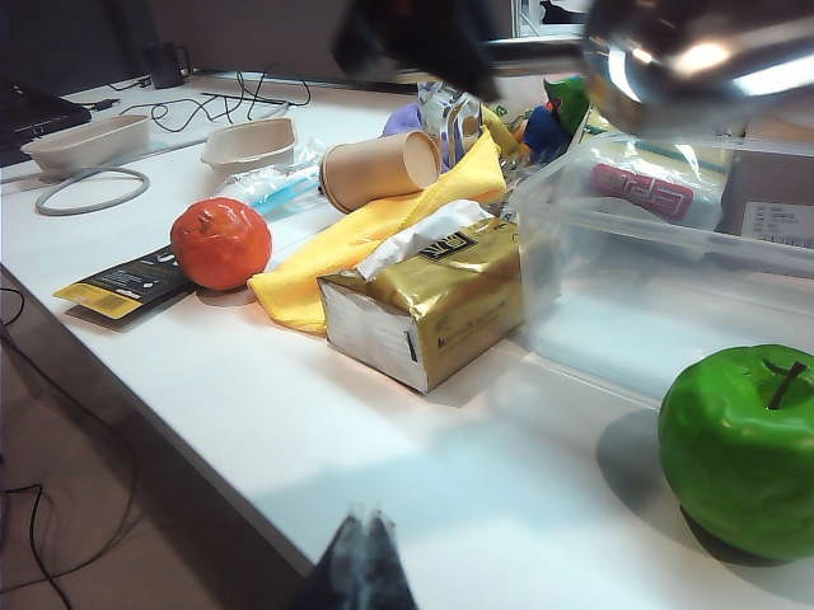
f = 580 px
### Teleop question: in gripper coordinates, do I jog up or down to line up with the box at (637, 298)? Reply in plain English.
Move the gripper down.

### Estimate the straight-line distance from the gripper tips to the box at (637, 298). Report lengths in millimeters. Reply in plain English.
approx 225 mm

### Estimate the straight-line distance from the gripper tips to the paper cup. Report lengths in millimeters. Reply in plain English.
approx 433 mm

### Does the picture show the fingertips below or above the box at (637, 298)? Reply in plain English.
In the picture, the fingertips are below the box at (637, 298).

